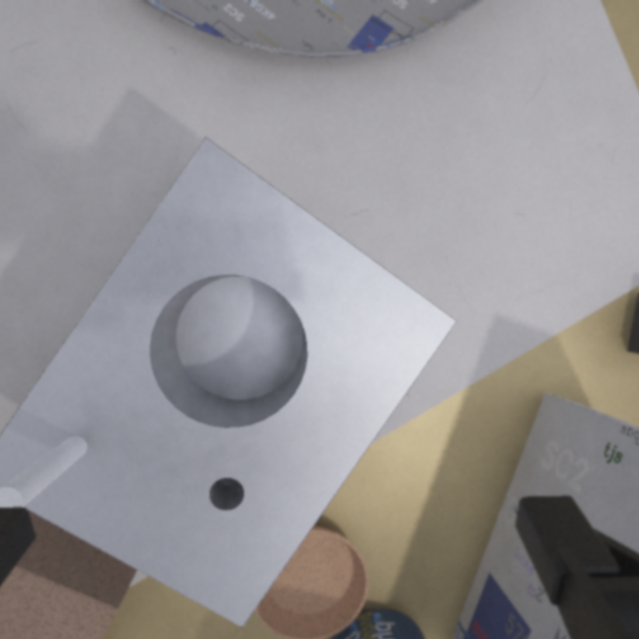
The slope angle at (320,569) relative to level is 0°.
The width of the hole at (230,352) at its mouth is 5.0 centimeters.
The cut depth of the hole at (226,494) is 2.0 centimeters.
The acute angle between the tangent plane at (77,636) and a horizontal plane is 0°.
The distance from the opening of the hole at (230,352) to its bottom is 4.1 centimeters.
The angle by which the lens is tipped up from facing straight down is 6°.
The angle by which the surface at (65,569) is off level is 90°.
